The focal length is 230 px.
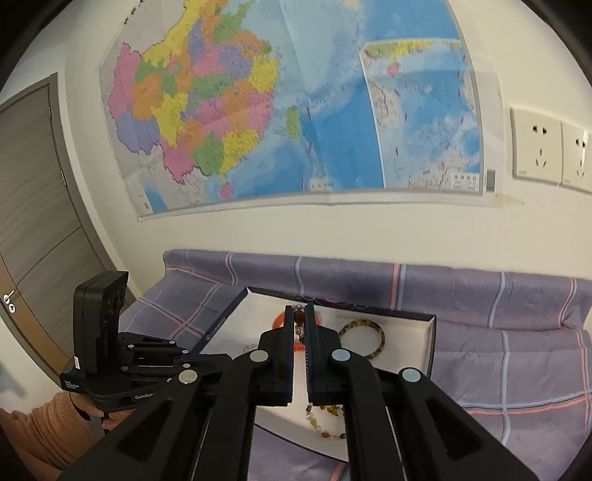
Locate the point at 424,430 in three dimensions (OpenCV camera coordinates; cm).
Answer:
(3.2, 4.4, 3.8)

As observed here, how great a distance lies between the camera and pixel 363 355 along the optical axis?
0.25 m

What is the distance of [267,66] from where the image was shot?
8.90 inches

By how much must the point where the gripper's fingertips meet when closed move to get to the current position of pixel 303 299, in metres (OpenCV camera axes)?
(0.008, 0.027, 0.198)

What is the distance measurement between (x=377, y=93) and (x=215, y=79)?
0.25 meters

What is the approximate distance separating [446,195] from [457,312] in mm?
167

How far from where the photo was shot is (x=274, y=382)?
0.07 metres

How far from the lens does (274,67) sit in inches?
8.82

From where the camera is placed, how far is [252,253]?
1.477 feet

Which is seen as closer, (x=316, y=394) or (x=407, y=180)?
(x=316, y=394)

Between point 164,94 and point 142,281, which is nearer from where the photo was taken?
point 164,94

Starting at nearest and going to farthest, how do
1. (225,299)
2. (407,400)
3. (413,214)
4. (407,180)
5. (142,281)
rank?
1. (407,400)
2. (407,180)
3. (413,214)
4. (225,299)
5. (142,281)

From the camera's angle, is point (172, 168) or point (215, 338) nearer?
point (215, 338)

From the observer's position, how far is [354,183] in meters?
0.28

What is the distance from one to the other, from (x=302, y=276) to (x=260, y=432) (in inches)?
10.10

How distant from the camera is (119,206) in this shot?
2.335ft

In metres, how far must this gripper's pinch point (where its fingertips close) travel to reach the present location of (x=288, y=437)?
0.17

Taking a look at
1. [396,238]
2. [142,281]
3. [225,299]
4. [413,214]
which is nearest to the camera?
[413,214]

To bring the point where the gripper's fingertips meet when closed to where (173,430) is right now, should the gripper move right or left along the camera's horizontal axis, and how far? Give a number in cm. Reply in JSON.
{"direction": "left", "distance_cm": 3.2}

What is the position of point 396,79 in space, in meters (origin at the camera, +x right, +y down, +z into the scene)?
(0.113, -0.199, 0.179)

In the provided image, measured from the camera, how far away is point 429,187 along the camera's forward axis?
0.779 feet

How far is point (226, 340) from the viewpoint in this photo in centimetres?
32.2

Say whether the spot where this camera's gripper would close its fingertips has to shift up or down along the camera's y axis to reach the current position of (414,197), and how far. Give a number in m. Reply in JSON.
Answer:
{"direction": "up", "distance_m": 0.111}

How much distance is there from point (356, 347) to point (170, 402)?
0.25m

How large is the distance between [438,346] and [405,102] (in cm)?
29.1

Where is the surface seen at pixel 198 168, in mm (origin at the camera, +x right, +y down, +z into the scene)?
(-193, -173, 393)

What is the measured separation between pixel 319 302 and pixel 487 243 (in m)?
0.26
